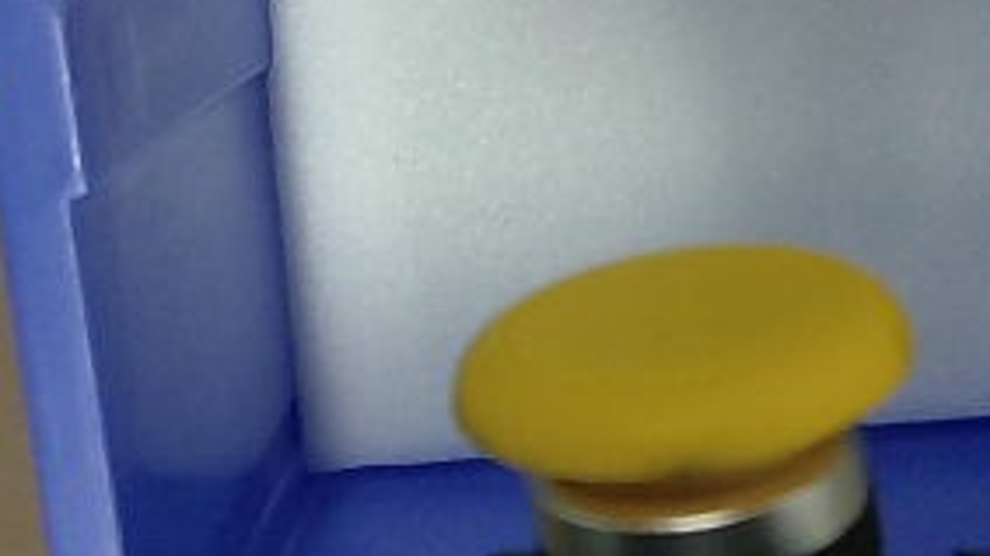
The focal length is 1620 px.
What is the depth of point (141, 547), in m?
0.264
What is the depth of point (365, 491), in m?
0.355
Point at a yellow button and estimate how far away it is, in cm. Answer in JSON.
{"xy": [701, 358], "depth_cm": 15.0}
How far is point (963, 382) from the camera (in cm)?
36.6
